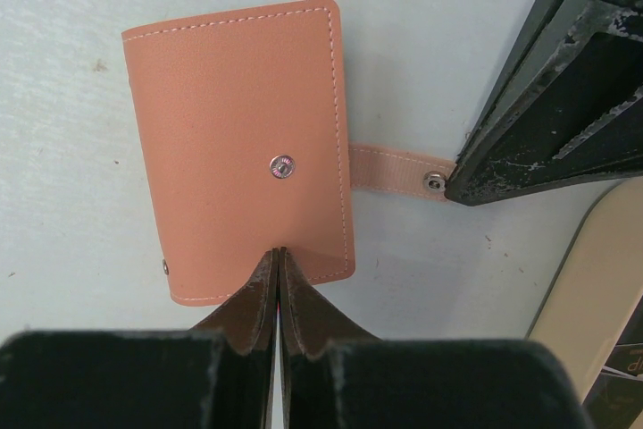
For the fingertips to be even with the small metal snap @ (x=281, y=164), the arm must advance 0.015 m.
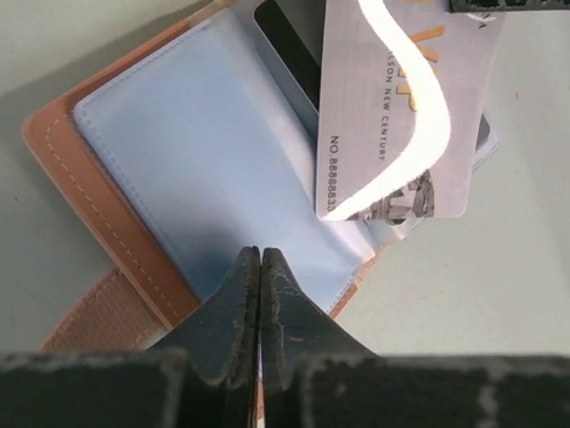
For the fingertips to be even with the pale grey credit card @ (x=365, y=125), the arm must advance 0.039 m.
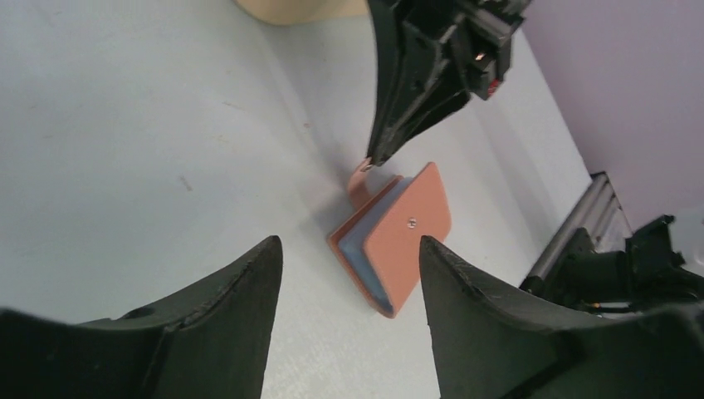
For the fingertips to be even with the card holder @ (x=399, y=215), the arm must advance 0.075 m.
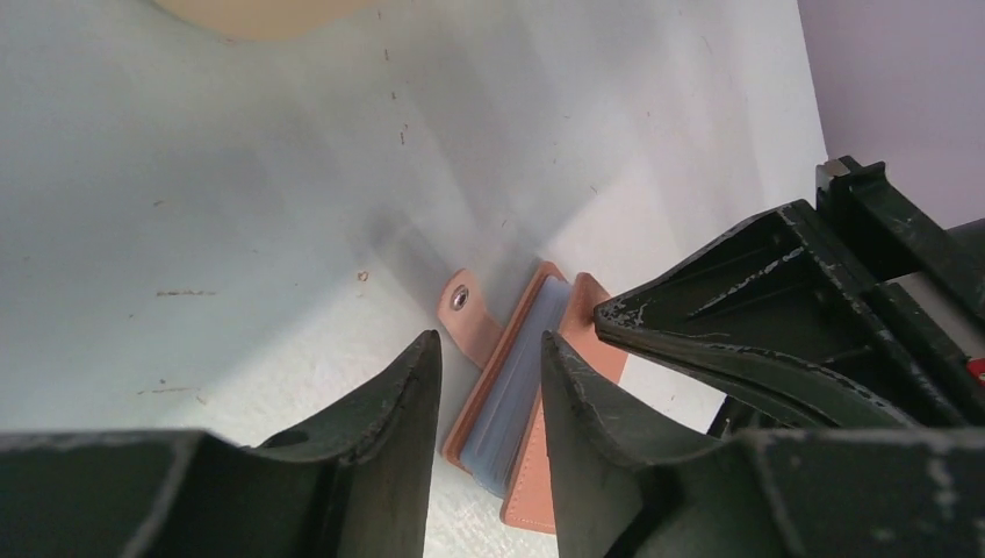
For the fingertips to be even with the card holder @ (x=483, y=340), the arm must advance 0.039 m.
